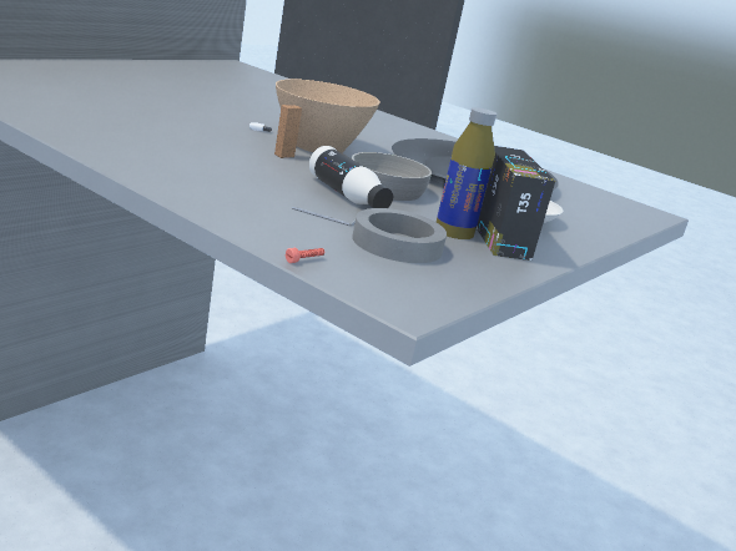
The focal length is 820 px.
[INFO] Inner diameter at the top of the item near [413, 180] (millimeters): 105
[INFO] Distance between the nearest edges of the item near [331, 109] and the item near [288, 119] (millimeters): 8
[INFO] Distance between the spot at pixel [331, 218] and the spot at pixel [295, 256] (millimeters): 157
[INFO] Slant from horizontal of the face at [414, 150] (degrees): 13
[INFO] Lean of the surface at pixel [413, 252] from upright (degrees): 0
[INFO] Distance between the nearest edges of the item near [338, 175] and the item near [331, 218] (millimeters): 27
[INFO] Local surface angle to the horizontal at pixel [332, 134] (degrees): 62
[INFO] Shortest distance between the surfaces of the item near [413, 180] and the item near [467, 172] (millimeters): 75
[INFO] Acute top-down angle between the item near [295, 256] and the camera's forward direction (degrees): 46
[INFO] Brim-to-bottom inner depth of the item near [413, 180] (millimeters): 31
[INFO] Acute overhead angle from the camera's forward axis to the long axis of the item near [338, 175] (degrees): 38
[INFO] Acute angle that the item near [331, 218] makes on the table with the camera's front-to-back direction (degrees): 75
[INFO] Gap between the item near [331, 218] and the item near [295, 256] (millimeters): 115
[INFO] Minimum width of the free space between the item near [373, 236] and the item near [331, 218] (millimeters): 10
